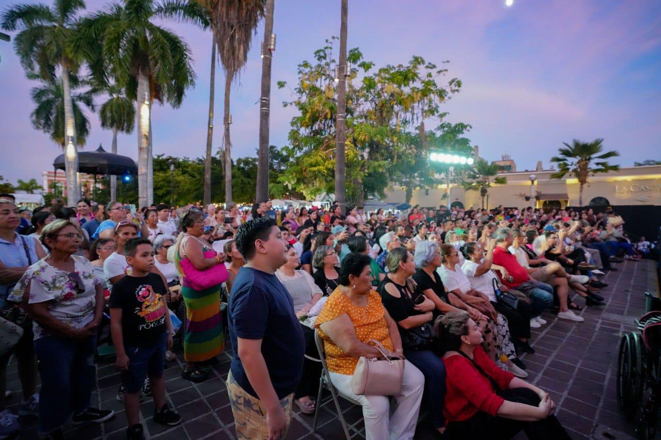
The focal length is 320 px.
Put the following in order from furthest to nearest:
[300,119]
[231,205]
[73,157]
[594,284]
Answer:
1. [300,119]
2. [73,157]
3. [231,205]
4. [594,284]

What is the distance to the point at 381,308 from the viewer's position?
2.78 m

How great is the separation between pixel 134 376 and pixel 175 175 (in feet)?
93.3

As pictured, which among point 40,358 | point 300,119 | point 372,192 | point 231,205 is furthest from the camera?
point 372,192

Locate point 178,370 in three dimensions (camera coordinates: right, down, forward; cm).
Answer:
(-178, 176, 378)

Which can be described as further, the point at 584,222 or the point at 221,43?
the point at 221,43

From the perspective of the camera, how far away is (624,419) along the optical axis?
3.02 metres

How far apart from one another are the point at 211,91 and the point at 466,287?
21104mm

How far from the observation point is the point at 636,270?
10.2m

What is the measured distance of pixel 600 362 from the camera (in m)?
4.10

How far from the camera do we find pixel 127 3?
13.5 m

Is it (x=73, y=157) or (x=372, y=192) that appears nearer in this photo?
(x=73, y=157)

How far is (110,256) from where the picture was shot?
3223 mm

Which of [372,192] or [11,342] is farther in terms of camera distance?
[372,192]

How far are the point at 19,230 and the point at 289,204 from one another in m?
18.0

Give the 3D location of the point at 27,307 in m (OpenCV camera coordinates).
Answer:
(-2.16, 0.63, 2.31)

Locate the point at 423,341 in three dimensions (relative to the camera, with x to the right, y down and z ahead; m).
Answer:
(0.88, 1.15, 3.06)

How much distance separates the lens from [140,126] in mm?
14438

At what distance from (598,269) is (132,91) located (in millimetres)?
20285

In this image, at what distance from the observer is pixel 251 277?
1525mm

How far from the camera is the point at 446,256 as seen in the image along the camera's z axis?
4.36 m

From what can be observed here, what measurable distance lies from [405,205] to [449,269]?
768 inches

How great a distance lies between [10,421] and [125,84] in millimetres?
14748
